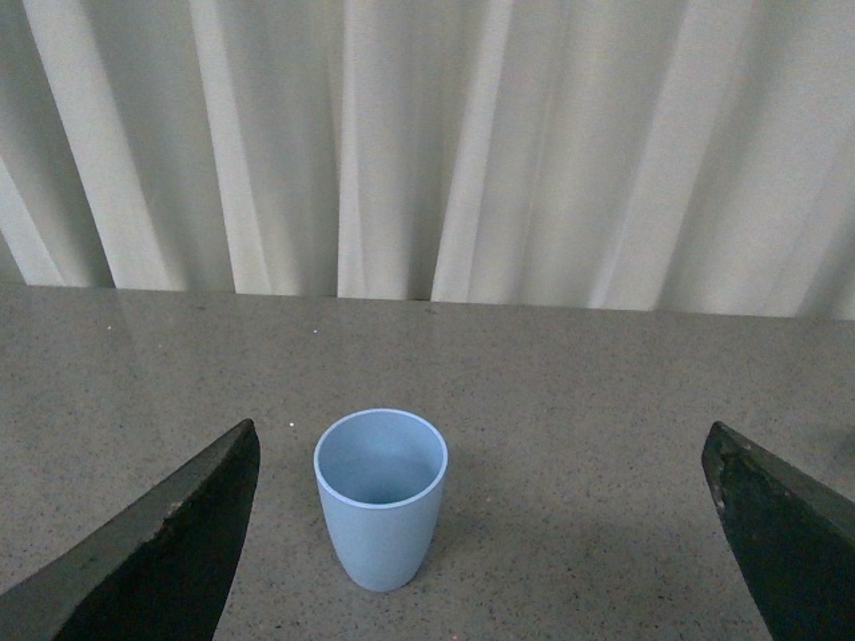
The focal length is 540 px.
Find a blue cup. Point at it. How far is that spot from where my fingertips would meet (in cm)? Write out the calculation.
Where the fingertips would meet: pixel (473, 440), depth ≈ 10.2 cm
Blue cup: pixel (381, 460), depth ≈ 36.8 cm
Ahead = object depth − fingertip depth = 36.8 − 10.2 = 26.6 cm
Right of the fingertips ≈ -4.0 cm
Down from the fingertips ≈ 6.9 cm
Total distance = √(ahead² + right² + down²) = √(26.6² + (-4.0)² + 6.9²) = 27.8 cm
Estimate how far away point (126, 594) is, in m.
0.062
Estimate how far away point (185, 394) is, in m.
0.508
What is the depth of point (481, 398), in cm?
52.0
